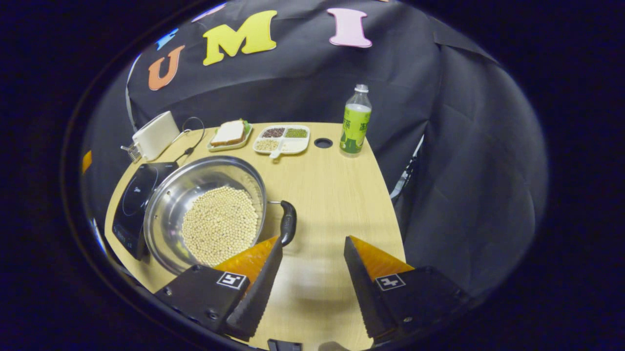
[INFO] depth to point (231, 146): 43.4 centimetres.
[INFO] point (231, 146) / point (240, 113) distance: 32.6 centimetres.
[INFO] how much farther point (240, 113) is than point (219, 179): 32.2 centimetres.
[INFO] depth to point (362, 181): 35.1 centimetres.
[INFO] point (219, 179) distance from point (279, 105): 49.6 centimetres.
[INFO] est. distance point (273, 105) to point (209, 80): 36.7 centimetres.
